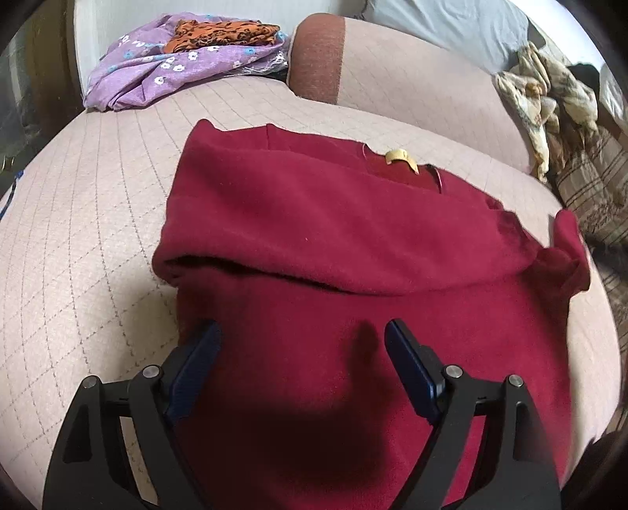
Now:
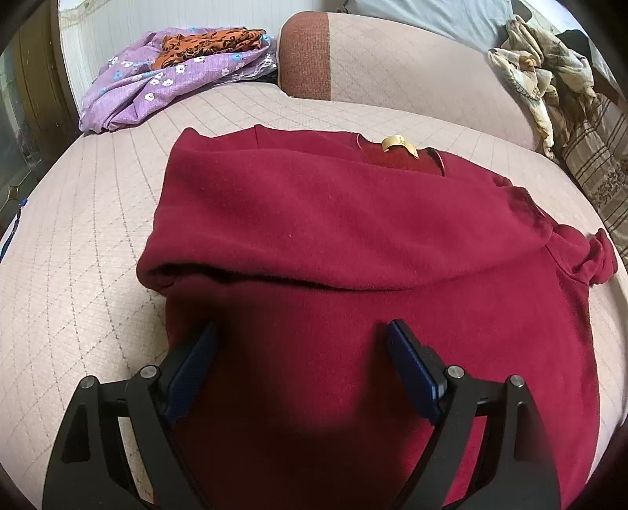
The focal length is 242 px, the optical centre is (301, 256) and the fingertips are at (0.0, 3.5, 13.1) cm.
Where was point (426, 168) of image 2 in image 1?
[425, 184]
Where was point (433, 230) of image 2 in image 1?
[428, 244]
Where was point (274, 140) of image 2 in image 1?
[285, 141]
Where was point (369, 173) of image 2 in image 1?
[373, 184]
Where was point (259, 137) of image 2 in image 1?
[271, 136]
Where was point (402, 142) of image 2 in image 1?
[405, 157]
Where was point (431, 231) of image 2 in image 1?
[427, 245]
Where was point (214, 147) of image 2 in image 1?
[227, 142]
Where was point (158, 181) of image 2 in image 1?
[166, 169]
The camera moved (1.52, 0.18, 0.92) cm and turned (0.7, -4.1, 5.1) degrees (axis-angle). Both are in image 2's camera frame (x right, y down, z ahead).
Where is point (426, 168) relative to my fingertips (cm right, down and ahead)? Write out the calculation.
Same point in image 1: (425, 184)
Lens distortion: too large to triangulate
Depth by eye ≈ 21.3 cm
Right of the camera ≈ 12.8 cm
Down from the camera ≈ -9.1 cm
Offset = (right, down, depth) - fingertips = (12.8, -9.1, 21.3) - (0.0, 3.5, 13.1) = (12.8, -12.6, 8.2) cm
If I closed now, would that point be between the fingertips? no
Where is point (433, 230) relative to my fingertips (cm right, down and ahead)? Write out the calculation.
Same point in image 1: (428, 244)
Lens distortion: large, but it mostly cancels out here
With the camera's turn undone = (428, 244) rotated by (-0.7, 4.1, -5.1) degrees = (449, 234)
Disparity in x = 449 - 433 = 16 px
Pixels from centre = 449 - 301 = 148 px
Depth = (focal length × move right - pixels from centre × move ahead) / disparity = (242 × 1.52 - 148 × 0.92) / 16 = (367.84 - 136.16) / 16 = 231.68 / 16 = 14.5 cm
Right of the camera ≈ 8.8 cm
Down from the camera ≈ -1.8 cm
Offset = (right, down, depth) - fingertips = (8.8, -1.8, 14.5) - (0.0, 3.5, 13.1) = (8.8, -5.3, 1.4) cm
If I closed now, would that point be between the fingertips? no
